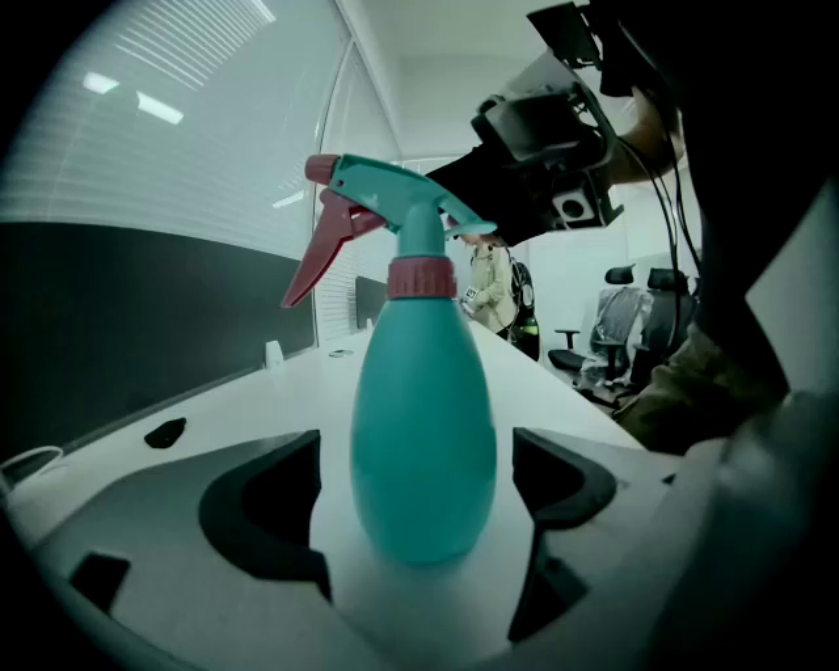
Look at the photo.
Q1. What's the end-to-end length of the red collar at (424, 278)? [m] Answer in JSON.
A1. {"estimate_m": 0.031}

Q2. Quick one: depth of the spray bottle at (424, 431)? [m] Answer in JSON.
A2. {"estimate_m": 0.074}

